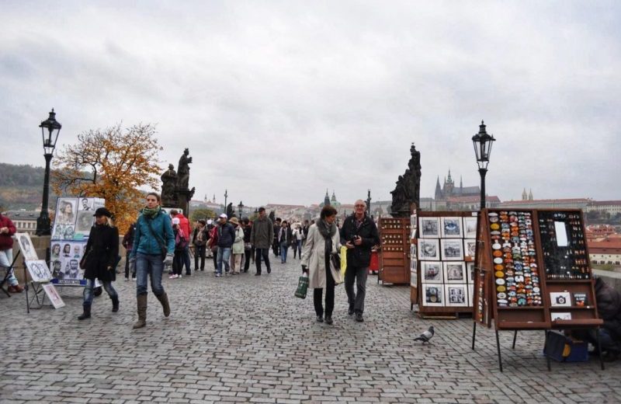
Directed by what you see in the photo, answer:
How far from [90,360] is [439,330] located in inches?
190

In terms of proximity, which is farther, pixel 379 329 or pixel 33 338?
pixel 379 329

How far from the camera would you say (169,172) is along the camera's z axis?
20.7 m

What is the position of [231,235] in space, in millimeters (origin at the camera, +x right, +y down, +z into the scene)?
(-2386, 999, 14008)

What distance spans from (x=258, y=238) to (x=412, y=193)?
33.8 feet

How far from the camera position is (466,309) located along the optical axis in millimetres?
8125

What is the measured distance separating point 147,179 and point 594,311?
40773mm

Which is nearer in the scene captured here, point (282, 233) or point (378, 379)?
point (378, 379)

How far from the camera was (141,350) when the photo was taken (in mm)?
5414

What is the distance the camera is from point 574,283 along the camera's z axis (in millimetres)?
5375

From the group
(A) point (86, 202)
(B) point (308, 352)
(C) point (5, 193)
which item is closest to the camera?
(B) point (308, 352)

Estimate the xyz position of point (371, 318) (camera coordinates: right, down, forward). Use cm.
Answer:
(104, 197, 786)

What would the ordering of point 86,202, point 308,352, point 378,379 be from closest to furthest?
point 378,379 → point 308,352 → point 86,202

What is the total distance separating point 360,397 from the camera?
405 cm

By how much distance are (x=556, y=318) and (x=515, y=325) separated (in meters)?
0.49

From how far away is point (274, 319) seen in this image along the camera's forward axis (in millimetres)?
7418

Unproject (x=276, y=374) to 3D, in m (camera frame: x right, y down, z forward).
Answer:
(-0.34, 1.73, 4.64)

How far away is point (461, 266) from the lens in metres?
8.19

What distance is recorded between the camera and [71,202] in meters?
9.95

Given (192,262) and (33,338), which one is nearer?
(33,338)

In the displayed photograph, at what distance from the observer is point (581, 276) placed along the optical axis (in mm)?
5383

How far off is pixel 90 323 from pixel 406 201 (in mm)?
17527

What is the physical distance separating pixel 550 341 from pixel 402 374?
1878 mm
